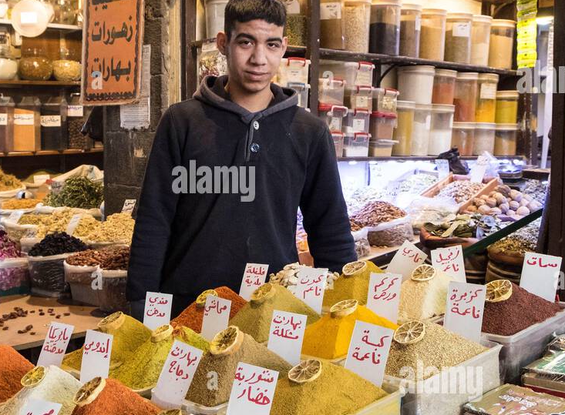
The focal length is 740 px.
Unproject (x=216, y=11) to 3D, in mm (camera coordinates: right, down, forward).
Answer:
(-321, -957, 3585)

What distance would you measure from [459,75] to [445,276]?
3.48m

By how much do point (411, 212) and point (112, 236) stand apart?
71.1 inches

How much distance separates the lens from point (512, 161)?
522 cm

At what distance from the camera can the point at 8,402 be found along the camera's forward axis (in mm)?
1302

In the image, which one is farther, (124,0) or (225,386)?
(124,0)

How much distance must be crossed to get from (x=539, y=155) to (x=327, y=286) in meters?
4.20

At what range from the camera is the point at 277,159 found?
7.75 feet

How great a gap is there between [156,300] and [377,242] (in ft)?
7.84

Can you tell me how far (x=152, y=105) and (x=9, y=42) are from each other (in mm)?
2886

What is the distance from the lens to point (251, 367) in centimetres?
115

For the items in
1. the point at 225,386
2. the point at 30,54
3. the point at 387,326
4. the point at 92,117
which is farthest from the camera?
the point at 30,54

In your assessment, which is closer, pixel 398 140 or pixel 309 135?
pixel 309 135

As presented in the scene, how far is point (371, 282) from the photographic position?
1661 millimetres

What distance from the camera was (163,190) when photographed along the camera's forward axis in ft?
7.58

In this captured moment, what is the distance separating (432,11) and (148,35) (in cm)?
196

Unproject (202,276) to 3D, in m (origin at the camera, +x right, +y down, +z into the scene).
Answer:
(-0.25, 0.22, 2.32)

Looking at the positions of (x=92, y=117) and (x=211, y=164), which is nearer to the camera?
(x=211, y=164)

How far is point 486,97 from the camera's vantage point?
16.9 feet

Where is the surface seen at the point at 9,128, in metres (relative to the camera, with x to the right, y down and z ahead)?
(-2.26, -0.65, 5.93)

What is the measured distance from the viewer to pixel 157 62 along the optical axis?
364cm

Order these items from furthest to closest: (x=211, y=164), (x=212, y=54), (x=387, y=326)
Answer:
(x=212, y=54) > (x=211, y=164) > (x=387, y=326)

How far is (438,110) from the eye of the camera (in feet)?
15.8
